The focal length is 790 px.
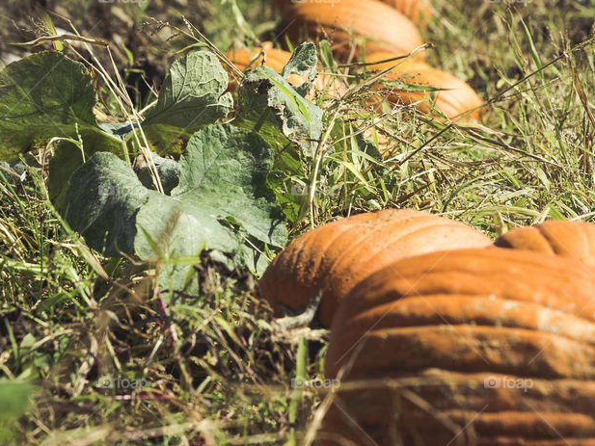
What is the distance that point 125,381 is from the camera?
6.11 feet

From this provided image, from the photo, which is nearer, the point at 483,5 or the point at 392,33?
the point at 392,33

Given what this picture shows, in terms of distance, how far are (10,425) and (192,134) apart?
1.17m

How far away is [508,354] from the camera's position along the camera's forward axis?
1412 mm

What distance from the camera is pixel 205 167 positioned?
2.27 meters

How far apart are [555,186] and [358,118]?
68 centimetres

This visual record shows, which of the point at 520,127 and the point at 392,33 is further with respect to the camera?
the point at 392,33

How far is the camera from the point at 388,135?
263cm

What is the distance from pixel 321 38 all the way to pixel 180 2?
3.51 ft

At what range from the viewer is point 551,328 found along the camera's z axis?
1.42m

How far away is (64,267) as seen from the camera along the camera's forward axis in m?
2.08

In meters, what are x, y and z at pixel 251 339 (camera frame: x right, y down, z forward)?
(-0.11, 0.27, 1.84)

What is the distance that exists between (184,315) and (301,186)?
67cm

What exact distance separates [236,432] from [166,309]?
0.34m

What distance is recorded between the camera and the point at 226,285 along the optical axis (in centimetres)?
190

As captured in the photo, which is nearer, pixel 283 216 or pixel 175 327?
pixel 175 327

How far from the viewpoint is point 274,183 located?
2.37m

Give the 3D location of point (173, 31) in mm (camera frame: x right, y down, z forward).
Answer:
(-608, -939, 3844)

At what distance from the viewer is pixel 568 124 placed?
293 cm

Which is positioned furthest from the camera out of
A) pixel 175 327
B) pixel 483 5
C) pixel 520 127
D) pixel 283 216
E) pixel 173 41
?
pixel 483 5

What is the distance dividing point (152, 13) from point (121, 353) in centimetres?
263

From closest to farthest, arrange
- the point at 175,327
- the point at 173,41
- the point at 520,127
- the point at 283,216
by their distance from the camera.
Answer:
the point at 175,327
the point at 283,216
the point at 520,127
the point at 173,41

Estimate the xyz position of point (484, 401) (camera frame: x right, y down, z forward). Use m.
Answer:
(0.33, 0.31, 1.40)
